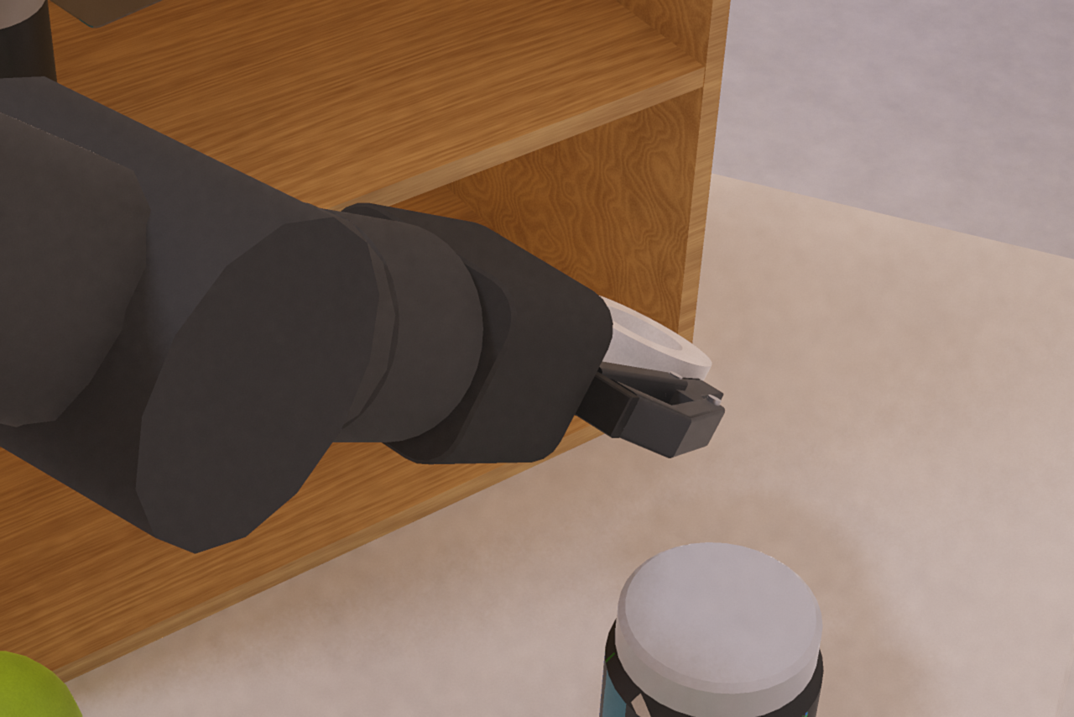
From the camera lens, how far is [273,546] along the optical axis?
0.821m

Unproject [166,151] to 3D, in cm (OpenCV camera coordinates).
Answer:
(-8.0, -4.5, 48.1)

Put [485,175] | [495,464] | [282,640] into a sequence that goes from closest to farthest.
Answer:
[282,640] → [495,464] → [485,175]

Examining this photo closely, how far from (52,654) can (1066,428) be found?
40.9cm

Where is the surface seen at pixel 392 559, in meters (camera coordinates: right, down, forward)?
(-0.054, 0.075, 0.830)

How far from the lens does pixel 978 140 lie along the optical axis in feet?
8.428

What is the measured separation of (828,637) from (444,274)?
0.295m

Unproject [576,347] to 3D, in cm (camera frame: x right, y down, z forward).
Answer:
(1.1, -0.3, 62.2)

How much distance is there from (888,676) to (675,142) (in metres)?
0.210

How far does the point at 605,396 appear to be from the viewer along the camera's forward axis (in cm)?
64.3

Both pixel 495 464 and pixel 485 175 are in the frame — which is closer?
pixel 495 464

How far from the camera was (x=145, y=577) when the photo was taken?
31.77 inches

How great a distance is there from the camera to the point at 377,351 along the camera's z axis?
54.0cm

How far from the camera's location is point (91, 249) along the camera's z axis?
434mm

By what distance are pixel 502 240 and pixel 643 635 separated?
4.81 inches

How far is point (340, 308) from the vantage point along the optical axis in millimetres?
490

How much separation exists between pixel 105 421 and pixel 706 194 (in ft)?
1.392

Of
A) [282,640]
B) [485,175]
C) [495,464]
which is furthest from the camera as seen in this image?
[485,175]

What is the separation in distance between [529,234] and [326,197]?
22.8 centimetres

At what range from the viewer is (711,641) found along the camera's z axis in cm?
61.9

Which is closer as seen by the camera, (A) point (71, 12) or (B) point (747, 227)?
(A) point (71, 12)

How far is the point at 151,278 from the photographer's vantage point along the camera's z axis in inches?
17.69
